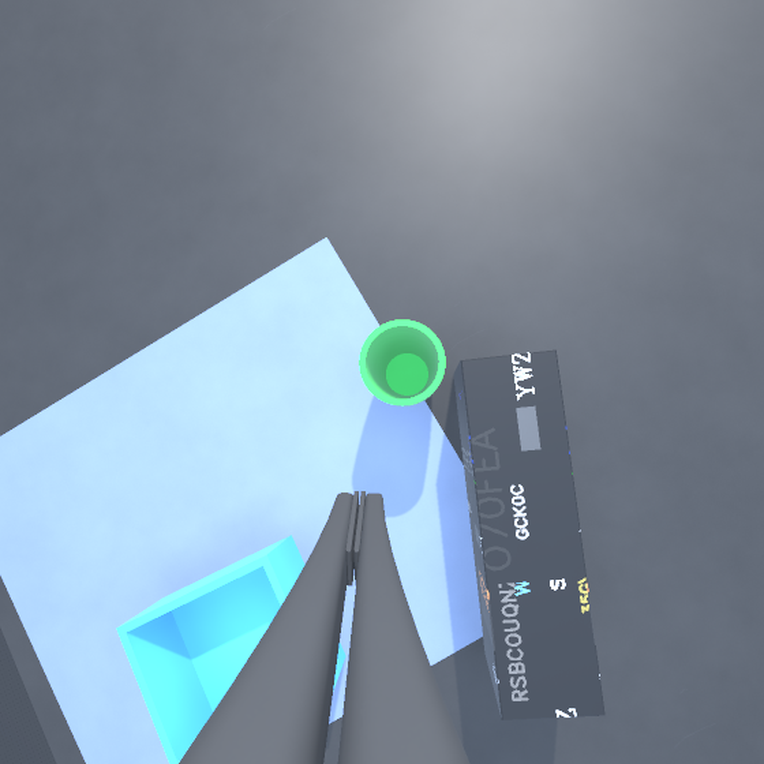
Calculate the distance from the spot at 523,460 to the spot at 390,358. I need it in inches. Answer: About 4.8 inches.
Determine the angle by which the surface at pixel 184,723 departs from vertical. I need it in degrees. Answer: About 0°.
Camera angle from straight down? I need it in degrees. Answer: About 7°.
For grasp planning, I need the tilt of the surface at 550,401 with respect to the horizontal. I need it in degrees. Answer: About 0°.
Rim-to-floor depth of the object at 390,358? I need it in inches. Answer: About 2.6 inches.
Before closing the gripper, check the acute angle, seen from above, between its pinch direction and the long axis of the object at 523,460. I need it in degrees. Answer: About 84°.
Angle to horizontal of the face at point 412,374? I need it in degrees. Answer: About 0°.
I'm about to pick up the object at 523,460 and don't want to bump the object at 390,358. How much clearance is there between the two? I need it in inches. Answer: About 0.3 inches.
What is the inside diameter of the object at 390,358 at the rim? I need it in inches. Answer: About 1.6 inches.
